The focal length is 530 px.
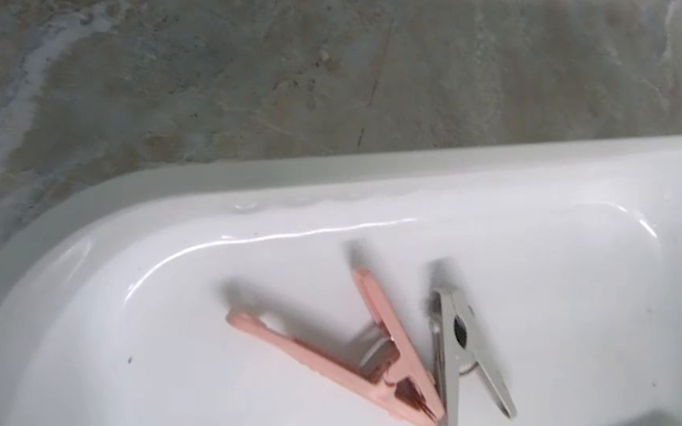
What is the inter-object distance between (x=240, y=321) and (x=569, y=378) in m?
0.13

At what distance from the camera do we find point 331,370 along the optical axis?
7.13 inches

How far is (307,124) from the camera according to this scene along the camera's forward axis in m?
0.19

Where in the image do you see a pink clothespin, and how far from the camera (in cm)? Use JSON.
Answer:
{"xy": [375, 392], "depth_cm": 18.3}

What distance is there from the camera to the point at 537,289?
0.672 ft

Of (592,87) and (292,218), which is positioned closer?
(292,218)

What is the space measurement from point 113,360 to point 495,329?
13.0 centimetres

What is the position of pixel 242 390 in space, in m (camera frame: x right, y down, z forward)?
(-0.031, 0.057, 0.187)

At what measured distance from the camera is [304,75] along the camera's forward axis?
0.19 meters

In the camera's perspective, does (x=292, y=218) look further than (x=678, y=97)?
No

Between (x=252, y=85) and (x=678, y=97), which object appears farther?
(x=678, y=97)

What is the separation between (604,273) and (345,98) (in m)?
0.13

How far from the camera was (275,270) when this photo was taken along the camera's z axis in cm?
18.8

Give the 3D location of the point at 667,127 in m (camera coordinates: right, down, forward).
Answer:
(0.147, -0.037, 0.219)

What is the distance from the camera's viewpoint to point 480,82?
0.20m

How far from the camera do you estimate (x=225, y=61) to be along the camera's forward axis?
190 millimetres

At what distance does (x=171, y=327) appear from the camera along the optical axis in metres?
0.18

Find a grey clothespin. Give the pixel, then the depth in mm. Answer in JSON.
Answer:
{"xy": [467, 355], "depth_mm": 193}

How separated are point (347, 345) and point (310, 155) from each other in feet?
0.21
